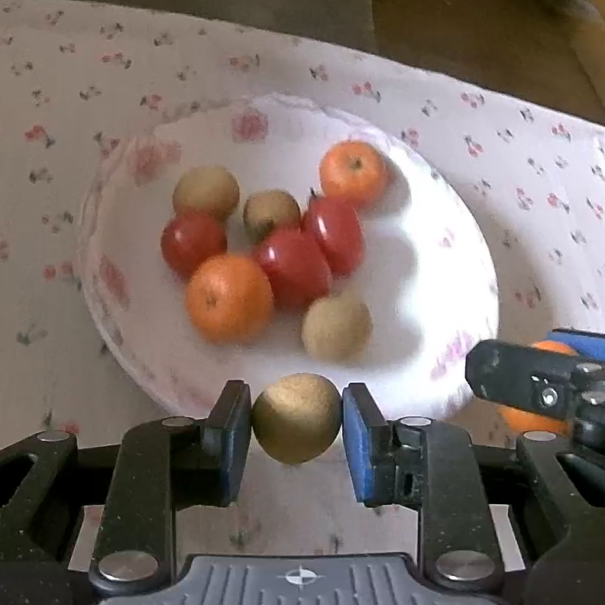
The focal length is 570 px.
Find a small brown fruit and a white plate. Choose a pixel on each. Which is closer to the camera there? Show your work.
Small brown fruit: pixel (270, 208), depth: about 25.1 cm
White plate: pixel (426, 277), depth: about 27.8 cm
Depths: 25.1 < 27.8
Closer: small brown fruit
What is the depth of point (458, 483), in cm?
7.9
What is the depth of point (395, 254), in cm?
28.4
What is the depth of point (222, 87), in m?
0.33
